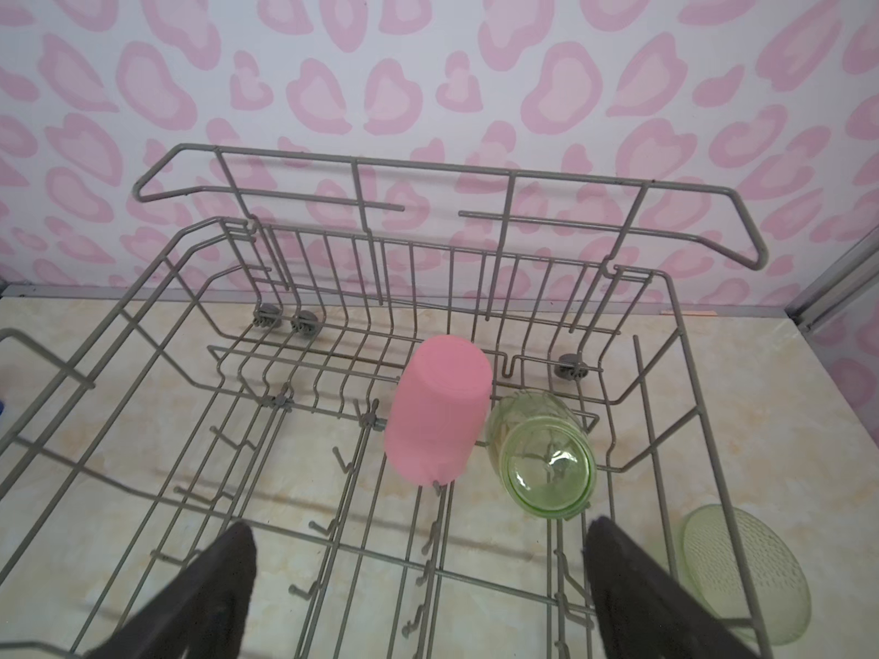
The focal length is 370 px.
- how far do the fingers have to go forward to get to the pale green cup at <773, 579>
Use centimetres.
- around 9.3cm
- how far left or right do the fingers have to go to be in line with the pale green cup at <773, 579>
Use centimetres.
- right by 25.4cm
